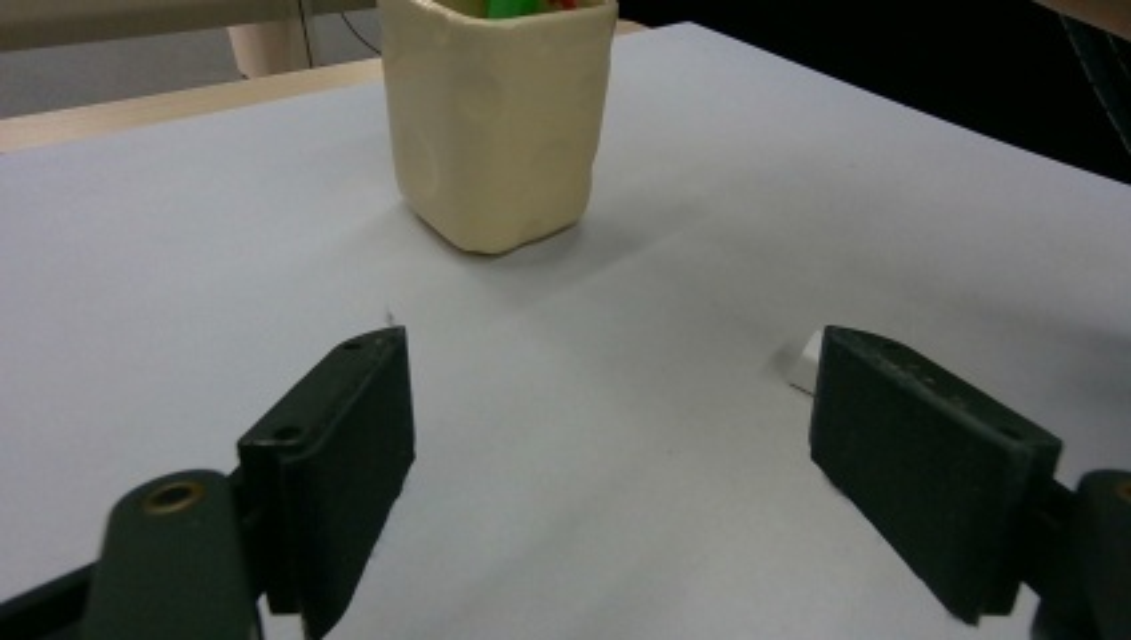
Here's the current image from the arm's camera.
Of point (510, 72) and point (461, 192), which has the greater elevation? point (510, 72)
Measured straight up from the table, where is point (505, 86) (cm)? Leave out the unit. 8.9
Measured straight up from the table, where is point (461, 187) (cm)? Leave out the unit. 4.1
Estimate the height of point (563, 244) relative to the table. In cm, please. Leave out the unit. 0.0
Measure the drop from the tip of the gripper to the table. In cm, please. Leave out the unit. 9.5
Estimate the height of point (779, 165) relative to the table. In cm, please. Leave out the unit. 0.0
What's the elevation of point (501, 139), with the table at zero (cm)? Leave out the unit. 6.8
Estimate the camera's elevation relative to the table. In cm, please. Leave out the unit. 17.6
